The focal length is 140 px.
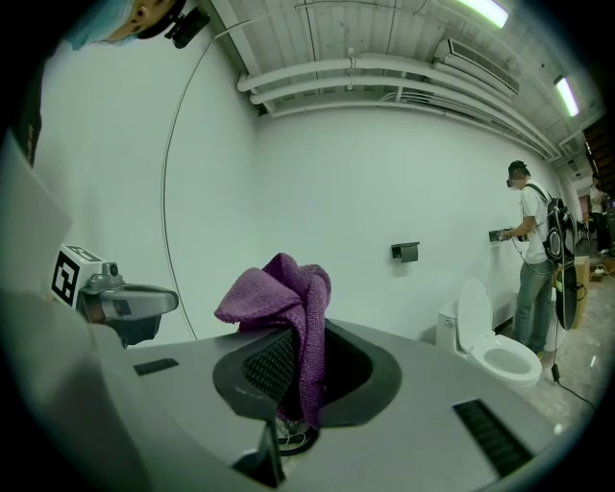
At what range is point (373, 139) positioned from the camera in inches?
42.43

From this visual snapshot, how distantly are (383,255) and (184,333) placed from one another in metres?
1.220

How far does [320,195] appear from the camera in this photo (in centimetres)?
110.5

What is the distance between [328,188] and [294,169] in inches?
13.55

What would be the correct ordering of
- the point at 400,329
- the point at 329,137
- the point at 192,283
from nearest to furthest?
the point at 192,283 < the point at 400,329 < the point at 329,137

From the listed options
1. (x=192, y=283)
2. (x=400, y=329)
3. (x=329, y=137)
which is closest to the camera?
(x=192, y=283)

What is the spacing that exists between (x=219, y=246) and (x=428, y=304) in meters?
1.506

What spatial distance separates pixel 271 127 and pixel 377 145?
1059 millimetres

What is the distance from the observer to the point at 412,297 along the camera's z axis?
940mm

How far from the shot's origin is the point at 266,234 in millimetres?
1144

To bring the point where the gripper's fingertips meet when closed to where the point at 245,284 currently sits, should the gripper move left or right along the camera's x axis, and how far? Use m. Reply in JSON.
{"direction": "left", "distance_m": 0.039}

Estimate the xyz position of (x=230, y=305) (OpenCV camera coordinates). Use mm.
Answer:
(-54, 40, 88)

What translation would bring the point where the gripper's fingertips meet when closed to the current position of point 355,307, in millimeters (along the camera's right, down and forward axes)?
(347, 406, 899)

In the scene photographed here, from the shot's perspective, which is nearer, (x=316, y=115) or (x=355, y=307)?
(x=355, y=307)

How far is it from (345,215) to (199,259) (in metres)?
0.964

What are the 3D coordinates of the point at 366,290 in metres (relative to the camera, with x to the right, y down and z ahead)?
(0.421, 0.327, 1.003)

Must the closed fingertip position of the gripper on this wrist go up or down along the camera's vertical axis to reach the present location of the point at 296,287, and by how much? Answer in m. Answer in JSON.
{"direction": "up", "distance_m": 0.023}

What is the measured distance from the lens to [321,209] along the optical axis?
1.095 metres

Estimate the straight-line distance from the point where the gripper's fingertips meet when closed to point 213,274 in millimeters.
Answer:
718

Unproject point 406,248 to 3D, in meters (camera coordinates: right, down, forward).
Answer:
(0.664, 0.014, 0.881)

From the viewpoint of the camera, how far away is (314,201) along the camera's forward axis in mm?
1108

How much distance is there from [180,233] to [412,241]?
4.606 ft

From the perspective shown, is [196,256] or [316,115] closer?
[196,256]

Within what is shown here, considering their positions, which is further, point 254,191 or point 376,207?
point 254,191

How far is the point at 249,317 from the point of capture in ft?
0.268

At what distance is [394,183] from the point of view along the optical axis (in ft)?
3.366

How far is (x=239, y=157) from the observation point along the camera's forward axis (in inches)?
37.99
